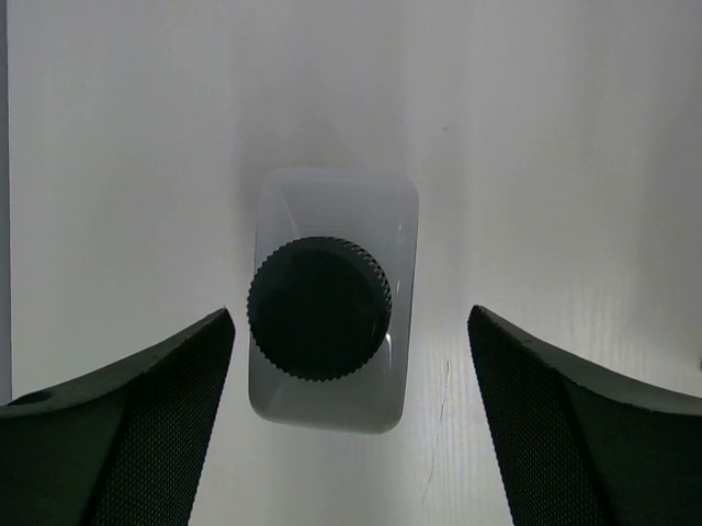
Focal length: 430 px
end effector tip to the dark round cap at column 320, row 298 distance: 4.6 centimeters
